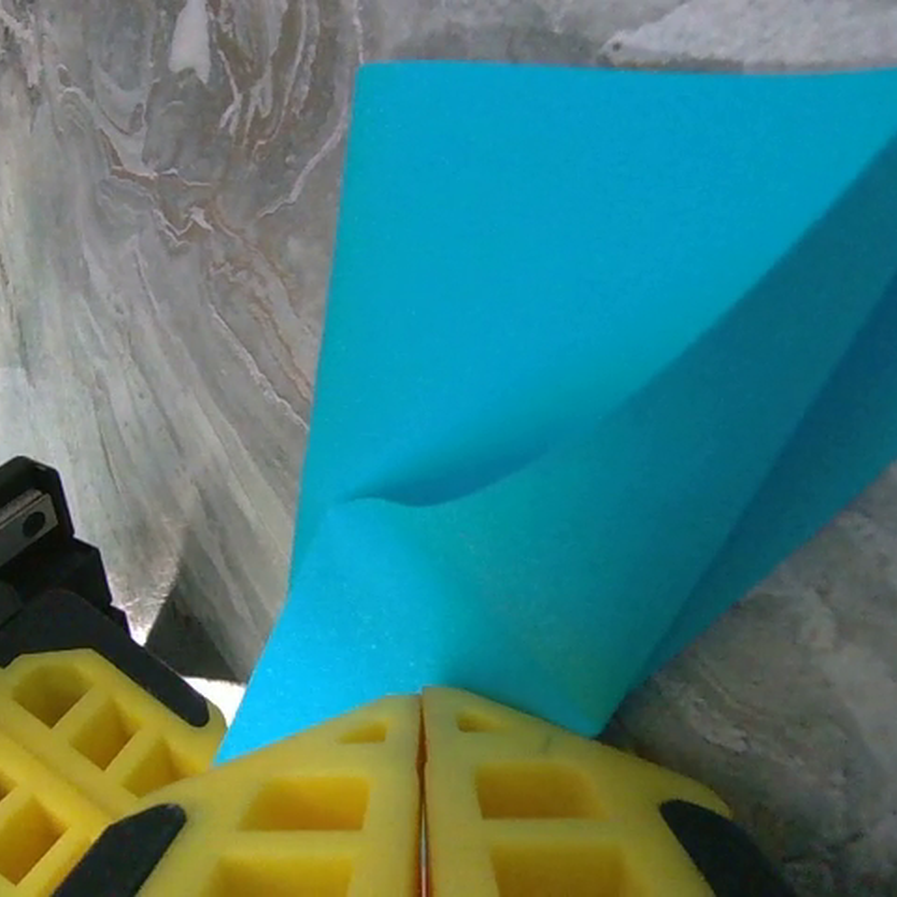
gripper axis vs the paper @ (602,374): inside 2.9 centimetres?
nope
